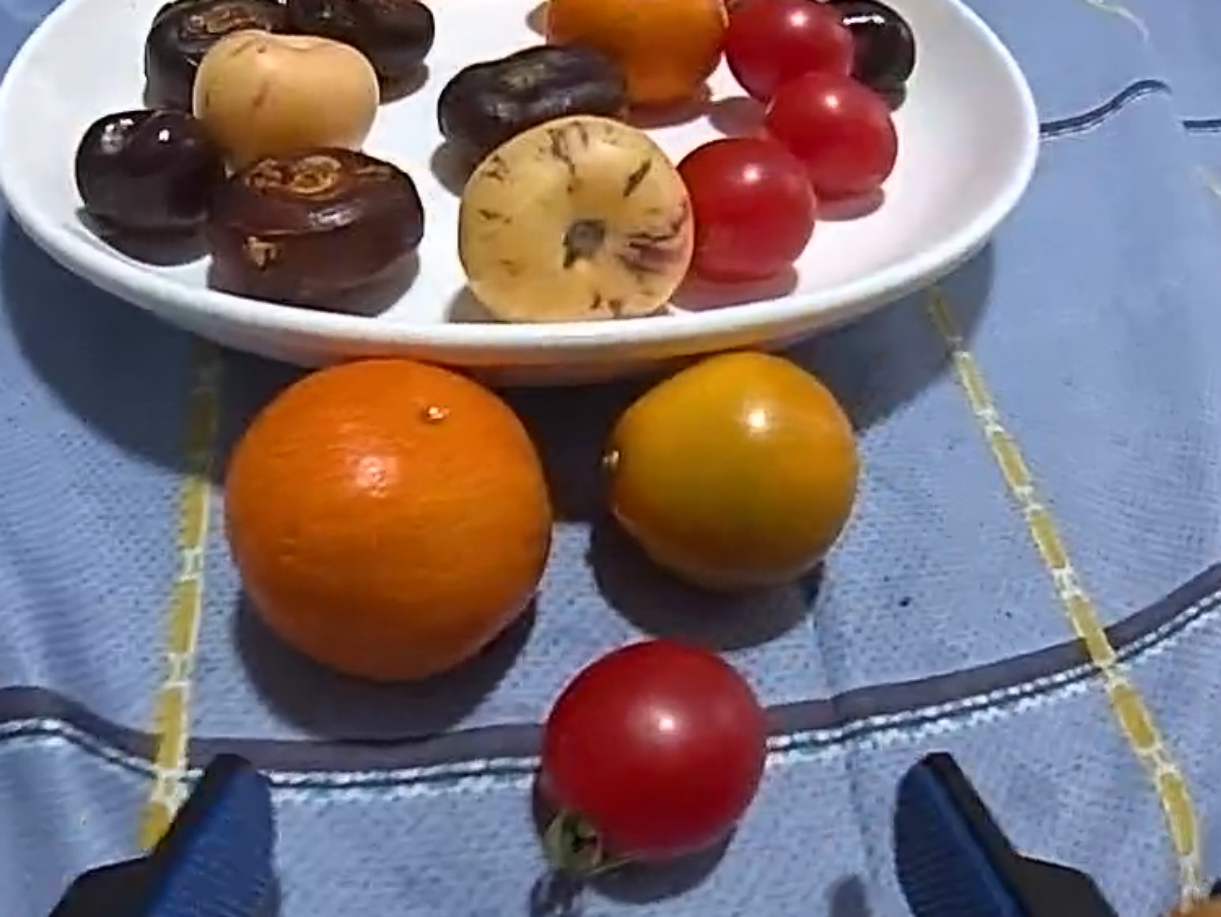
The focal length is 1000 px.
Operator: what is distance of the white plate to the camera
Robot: Around 8.9 inches
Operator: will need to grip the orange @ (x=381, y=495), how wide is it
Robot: Around 1.7 inches
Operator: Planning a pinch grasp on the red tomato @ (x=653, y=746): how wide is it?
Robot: Around 1.2 inches
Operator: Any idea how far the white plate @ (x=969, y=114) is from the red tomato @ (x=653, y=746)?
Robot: Around 7.4 inches
